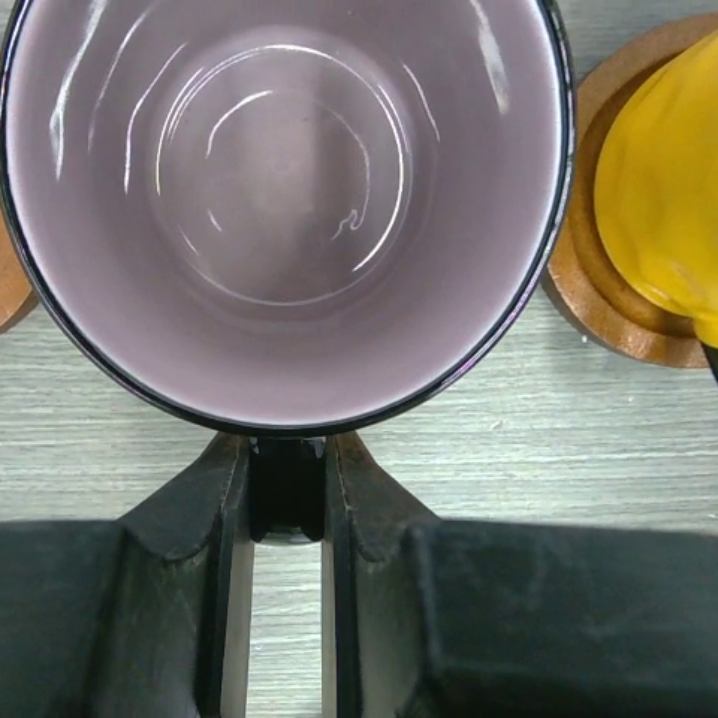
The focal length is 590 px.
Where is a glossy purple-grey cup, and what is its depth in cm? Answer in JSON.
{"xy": [283, 208], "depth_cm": 12.3}
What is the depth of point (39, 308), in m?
0.198
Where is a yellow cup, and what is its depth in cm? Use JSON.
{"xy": [682, 187], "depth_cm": 13.5}
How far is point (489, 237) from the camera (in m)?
0.097
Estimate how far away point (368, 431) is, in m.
0.205
